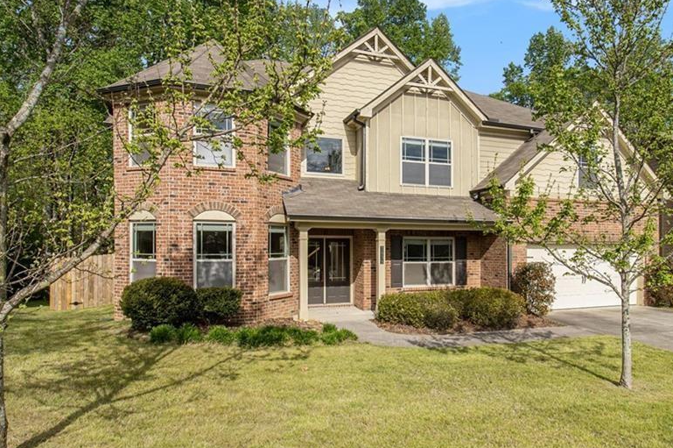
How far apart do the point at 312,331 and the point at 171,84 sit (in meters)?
6.86

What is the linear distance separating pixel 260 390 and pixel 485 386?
12.1 ft

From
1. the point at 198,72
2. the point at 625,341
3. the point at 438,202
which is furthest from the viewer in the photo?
the point at 438,202

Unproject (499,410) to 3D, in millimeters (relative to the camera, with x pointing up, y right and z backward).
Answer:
(-2684, 2356, -6437)

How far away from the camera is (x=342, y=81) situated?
1578cm

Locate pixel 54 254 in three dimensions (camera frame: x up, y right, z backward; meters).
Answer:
(-0.33, -3.04, -5.25)

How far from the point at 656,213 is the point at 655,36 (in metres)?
3.06

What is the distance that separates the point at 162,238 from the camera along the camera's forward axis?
471 inches

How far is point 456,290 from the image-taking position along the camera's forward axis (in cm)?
1343

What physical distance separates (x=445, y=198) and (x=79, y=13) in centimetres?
1190

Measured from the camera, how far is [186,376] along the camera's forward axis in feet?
26.9

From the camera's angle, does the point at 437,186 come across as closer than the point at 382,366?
No

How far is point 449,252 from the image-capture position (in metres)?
15.2

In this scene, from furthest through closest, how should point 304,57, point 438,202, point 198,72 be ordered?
point 438,202
point 198,72
point 304,57

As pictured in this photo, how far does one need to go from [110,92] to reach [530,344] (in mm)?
12170

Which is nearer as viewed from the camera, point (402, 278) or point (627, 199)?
point (627, 199)

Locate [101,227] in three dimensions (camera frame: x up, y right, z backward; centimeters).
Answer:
(-3, -251, -514)

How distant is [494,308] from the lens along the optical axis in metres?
12.1

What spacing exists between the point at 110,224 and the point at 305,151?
34.8ft

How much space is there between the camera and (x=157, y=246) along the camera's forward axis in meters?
12.1

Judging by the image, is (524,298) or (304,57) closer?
(304,57)

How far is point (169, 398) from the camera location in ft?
23.4

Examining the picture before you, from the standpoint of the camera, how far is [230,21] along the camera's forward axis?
5463 mm
